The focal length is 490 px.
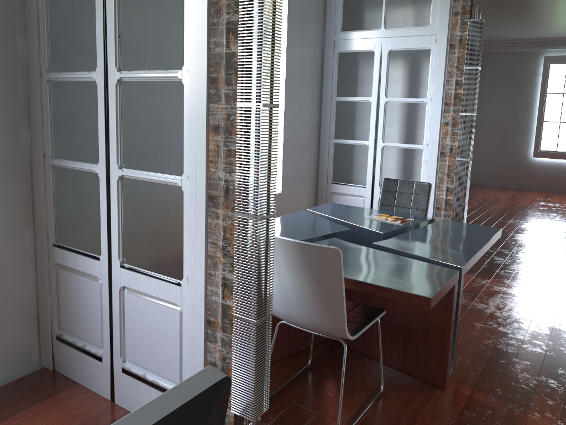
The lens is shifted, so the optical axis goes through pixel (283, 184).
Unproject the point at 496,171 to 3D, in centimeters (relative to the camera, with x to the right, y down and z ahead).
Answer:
(453, -28, 1037)

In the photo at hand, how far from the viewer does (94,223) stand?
7.85 feet

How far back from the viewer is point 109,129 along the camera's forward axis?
87.8 inches

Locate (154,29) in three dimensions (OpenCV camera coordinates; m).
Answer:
(-0.53, -0.64, 2.02)

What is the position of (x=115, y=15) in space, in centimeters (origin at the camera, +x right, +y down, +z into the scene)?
(-73, -74, 213)

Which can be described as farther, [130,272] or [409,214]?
[409,214]

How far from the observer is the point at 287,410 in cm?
243

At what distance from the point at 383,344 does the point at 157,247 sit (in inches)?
60.1

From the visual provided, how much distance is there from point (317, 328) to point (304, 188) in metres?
2.89

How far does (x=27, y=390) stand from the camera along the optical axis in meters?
2.52

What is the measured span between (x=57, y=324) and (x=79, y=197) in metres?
0.77

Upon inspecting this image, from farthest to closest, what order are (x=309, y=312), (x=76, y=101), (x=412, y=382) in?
(x=412, y=382) → (x=76, y=101) → (x=309, y=312)

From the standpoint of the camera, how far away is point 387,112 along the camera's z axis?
201 inches

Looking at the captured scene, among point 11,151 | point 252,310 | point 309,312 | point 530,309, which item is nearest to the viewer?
point 252,310

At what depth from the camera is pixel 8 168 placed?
2519 millimetres

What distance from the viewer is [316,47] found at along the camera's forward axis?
4923 millimetres

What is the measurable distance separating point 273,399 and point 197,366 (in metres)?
0.65

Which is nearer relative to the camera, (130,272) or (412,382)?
(130,272)

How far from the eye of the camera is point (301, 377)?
8.96 ft

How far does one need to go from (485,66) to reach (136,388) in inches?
393

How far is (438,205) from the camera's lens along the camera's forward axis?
455cm

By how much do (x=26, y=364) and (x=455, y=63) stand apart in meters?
3.94

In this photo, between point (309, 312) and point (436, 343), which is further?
point (436, 343)
